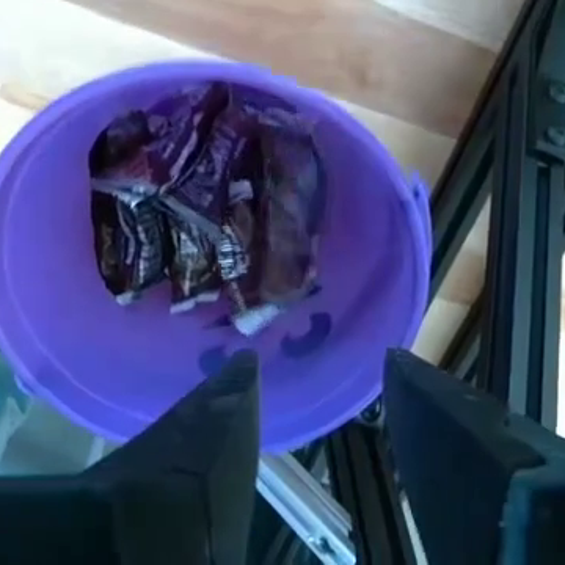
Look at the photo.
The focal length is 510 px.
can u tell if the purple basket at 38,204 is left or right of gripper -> left
